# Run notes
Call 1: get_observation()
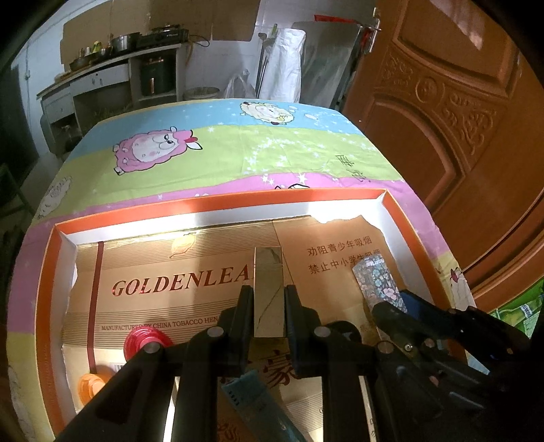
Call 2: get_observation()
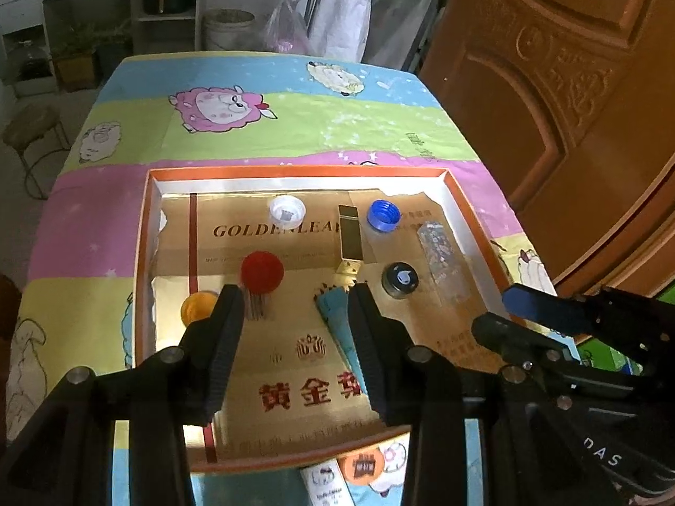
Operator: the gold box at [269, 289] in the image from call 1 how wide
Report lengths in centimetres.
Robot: About 1.7 centimetres across.
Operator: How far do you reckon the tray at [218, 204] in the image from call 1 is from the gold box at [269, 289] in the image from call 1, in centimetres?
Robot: My estimate is 6.9 centimetres.
